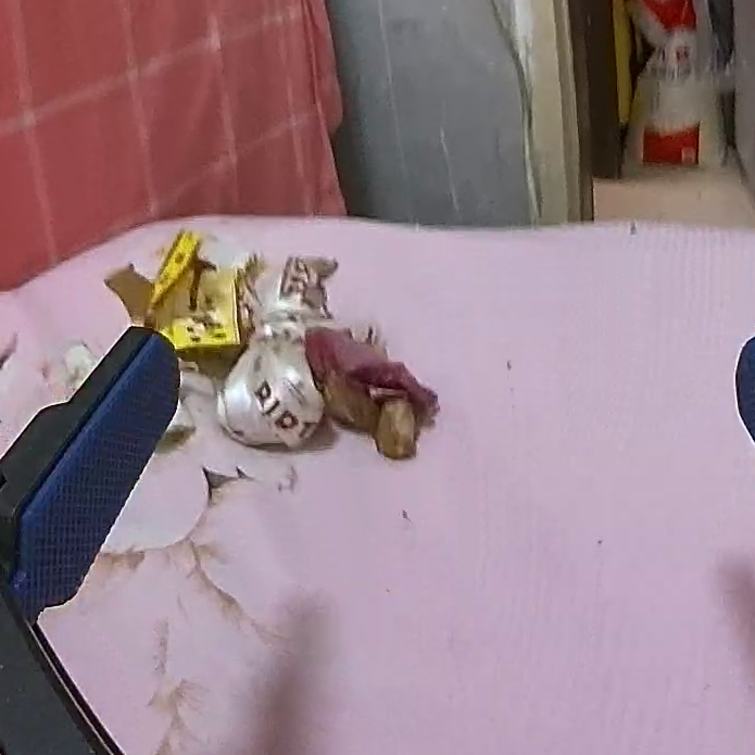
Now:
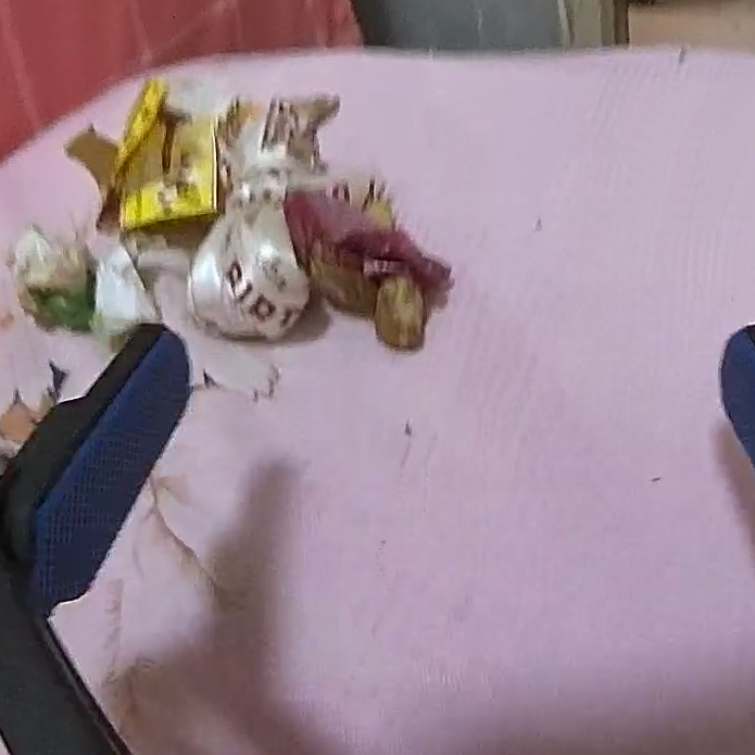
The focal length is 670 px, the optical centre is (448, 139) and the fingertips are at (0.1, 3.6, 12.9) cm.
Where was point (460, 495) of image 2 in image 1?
[449, 565]
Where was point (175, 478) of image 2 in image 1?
[212, 544]
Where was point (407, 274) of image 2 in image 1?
[405, 398]
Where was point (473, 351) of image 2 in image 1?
[457, 461]
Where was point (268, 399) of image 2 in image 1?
[289, 491]
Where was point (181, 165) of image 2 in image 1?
[206, 306]
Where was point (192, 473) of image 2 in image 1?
[226, 541]
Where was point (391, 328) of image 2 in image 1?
[391, 440]
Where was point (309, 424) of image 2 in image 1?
[323, 511]
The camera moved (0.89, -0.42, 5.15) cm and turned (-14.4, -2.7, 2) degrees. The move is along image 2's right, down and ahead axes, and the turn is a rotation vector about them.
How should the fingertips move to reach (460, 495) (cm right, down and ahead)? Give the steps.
In image 1: (449, 565)
Lens distortion: too large to triangulate
Depth by eye: about 13.2 cm
Right of the camera: about 0.2 cm
Down from the camera: about 7.8 cm
Offset = (right, down, depth) - fingertips = (0.2, 7.8, 13.2) - (0.1, 3.6, 12.9) = (0.1, 4.2, 0.3) cm
Between the fingers? no
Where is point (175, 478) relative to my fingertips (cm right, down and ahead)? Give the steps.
In image 1: (212, 544)
Lens distortion: too large to triangulate
Depth by eye: about 13.6 cm
Right of the camera: about -6.6 cm
Down from the camera: about 8.1 cm
Offset = (right, down, depth) - fingertips = (-6.6, 8.1, 13.6) - (0.1, 3.6, 12.9) = (-6.7, 4.5, 0.7) cm
Between the fingers? no
